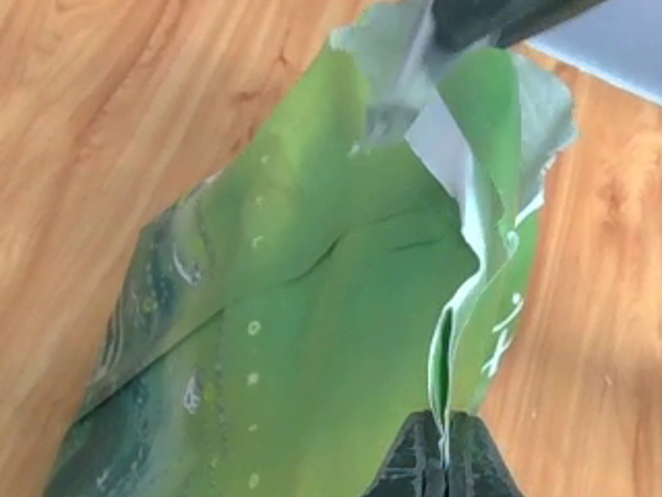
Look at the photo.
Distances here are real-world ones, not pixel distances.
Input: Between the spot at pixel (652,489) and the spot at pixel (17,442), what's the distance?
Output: 325 millimetres
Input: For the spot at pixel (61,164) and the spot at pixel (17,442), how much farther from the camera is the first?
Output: 79 millimetres
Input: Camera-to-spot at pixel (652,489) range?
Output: 470 millimetres
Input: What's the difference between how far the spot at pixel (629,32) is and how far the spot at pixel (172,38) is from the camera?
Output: 123 millimetres
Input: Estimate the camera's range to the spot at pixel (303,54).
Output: 571 millimetres
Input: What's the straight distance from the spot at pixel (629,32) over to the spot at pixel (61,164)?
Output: 428 millimetres
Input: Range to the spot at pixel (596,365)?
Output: 504 millimetres
